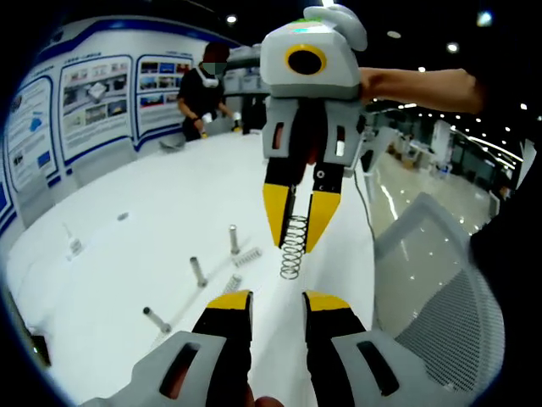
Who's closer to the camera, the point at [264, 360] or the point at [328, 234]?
The point at [264, 360].
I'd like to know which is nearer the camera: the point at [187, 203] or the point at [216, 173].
The point at [187, 203].
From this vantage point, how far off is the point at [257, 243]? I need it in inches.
Around 13.2 in.
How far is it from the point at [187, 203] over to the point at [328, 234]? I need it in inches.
Around 14.1 in.
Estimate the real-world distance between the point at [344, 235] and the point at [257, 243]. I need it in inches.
Around 7.4 in.
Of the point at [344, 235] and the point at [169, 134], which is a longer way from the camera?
The point at [169, 134].
